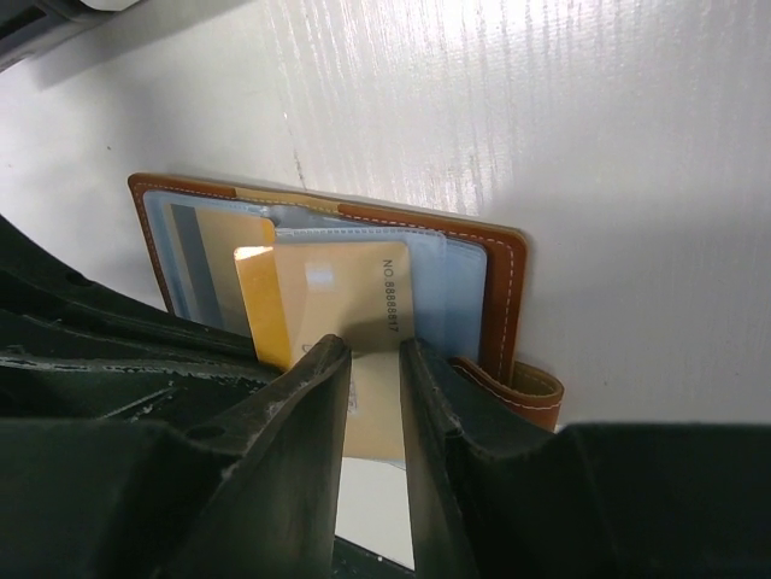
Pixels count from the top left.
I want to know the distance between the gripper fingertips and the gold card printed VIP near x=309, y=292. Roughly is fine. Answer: roughly 3 cm
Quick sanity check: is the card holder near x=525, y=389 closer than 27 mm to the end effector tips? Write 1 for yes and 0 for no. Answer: 0
